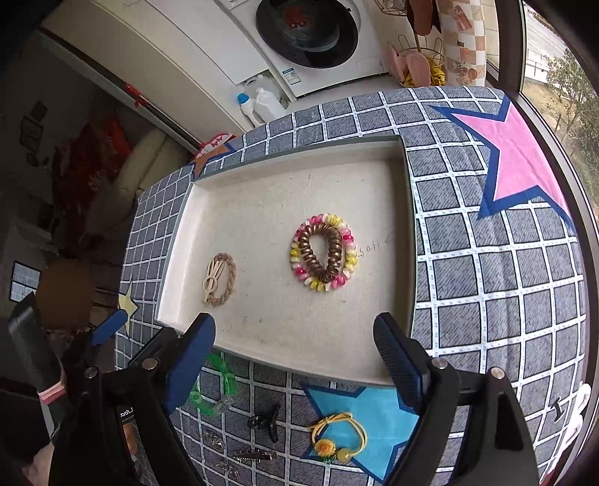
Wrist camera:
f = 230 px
Estimate how far from the lens the spot at 150,398 is. (Unit: cm) Tell me briefly.
=> The estimated depth of the spot at 150,398 from the camera is 5.2 centimetres.
Depth estimate for the spot at 394,419, please. (Unit: cm) Tell me briefly.
=> Seen from the camera, the spot at 394,419 lies at a depth of 13.9 centimetres.
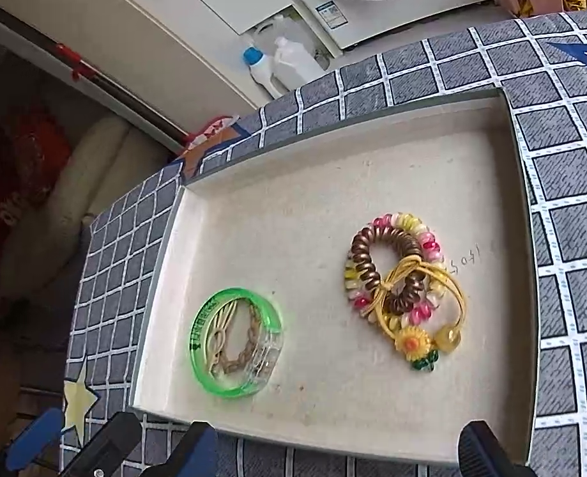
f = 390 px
Estimate how far from the lens the spot at 268,107 is. (Unit: cm) Tell me briefly.
=> The estimated depth of the spot at 268,107 from the camera is 39.1 centimetres.
Depth estimate for the spot at 66,220, please. (Unit: cm) Tell me briefly.
=> Seen from the camera, the spot at 66,220 lies at a depth of 103.6 centimetres.
